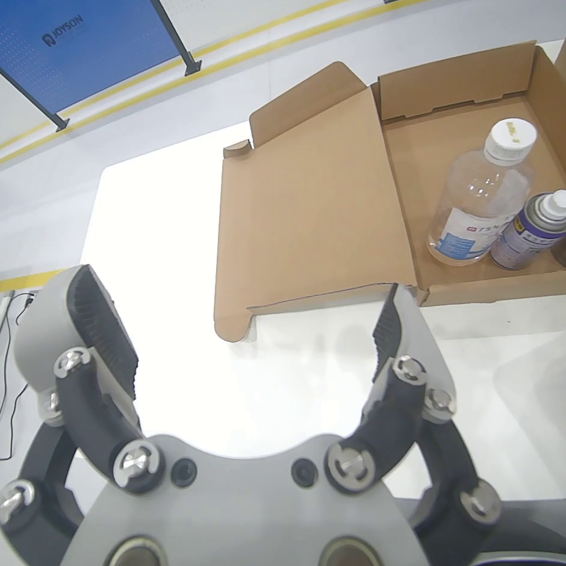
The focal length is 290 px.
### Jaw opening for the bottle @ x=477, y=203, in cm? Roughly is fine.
Around 6cm.

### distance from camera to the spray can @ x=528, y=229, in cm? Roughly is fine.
Around 25cm.

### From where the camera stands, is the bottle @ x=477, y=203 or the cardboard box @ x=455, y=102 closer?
The bottle.

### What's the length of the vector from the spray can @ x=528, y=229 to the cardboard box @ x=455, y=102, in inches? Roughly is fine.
Around 10in.

